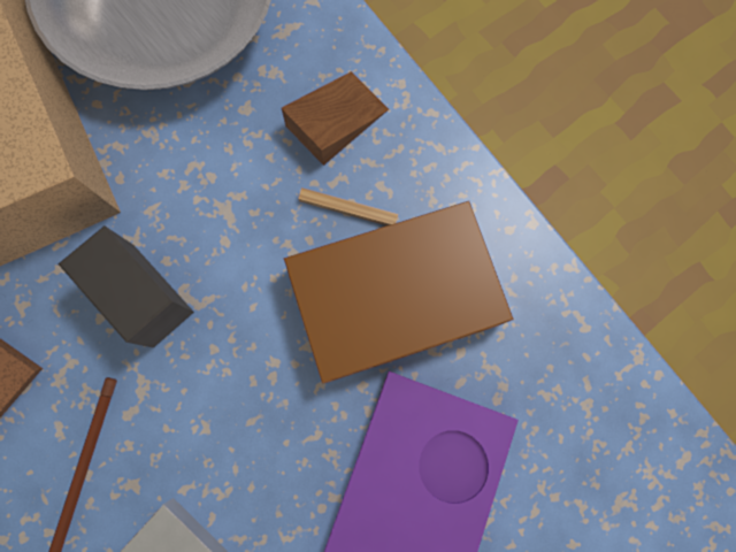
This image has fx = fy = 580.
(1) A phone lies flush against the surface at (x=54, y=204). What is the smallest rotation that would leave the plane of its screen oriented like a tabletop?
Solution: 90°
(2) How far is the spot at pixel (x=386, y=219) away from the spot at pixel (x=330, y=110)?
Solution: 0.09 metres
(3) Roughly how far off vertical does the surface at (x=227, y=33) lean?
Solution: 61°
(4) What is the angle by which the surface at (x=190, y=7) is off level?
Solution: 0°
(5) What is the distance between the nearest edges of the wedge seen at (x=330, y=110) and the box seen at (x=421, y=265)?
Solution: 0.07 metres
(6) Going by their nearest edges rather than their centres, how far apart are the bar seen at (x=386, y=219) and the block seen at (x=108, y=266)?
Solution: 0.11 metres
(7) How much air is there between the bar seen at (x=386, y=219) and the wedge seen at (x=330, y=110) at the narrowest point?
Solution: 0.02 metres
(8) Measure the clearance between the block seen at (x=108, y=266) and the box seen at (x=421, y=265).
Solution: 0.07 metres
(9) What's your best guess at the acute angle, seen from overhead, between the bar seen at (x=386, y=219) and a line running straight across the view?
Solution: 16°
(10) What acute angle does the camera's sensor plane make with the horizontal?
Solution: 11°
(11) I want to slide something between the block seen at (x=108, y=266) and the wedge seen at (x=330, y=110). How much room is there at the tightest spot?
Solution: 0.14 metres
